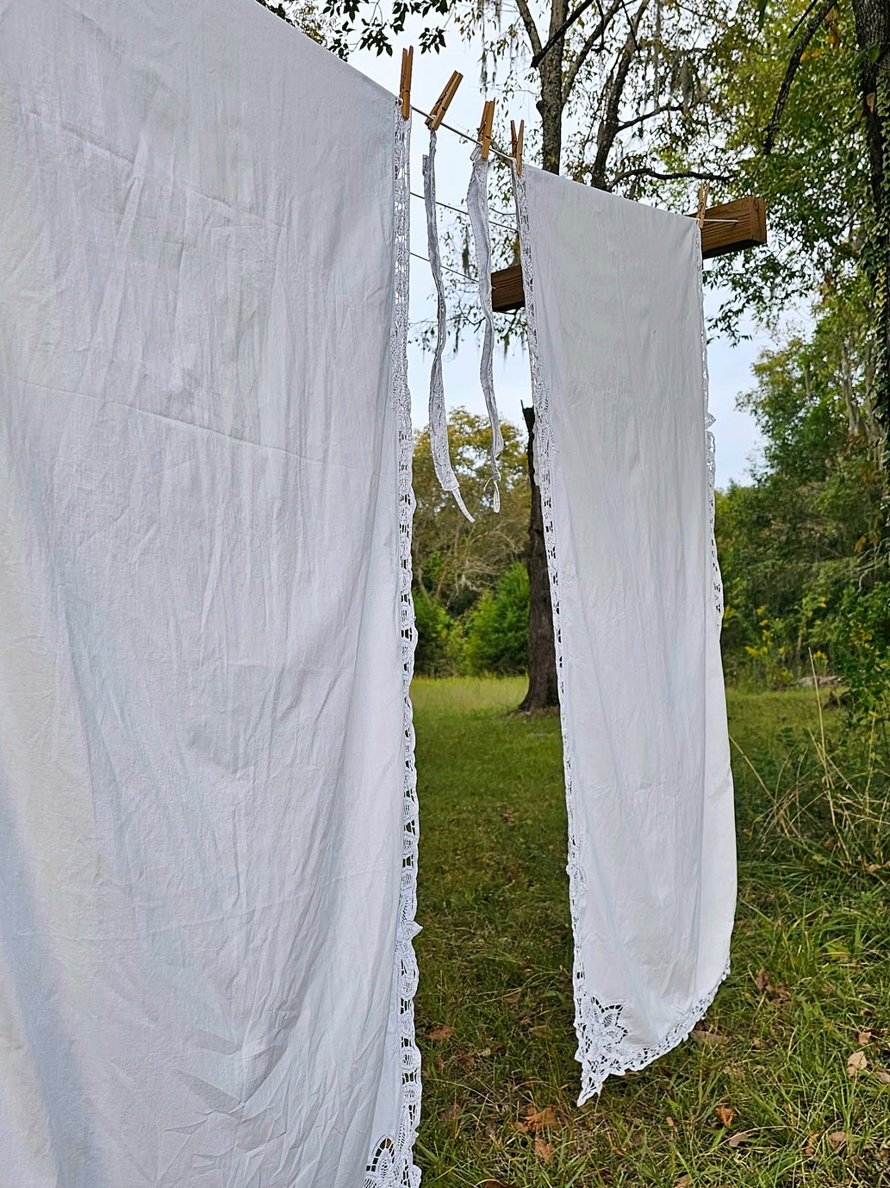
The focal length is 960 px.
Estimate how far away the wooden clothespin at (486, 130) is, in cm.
196.3
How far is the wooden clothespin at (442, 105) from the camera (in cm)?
181.6
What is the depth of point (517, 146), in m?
2.045
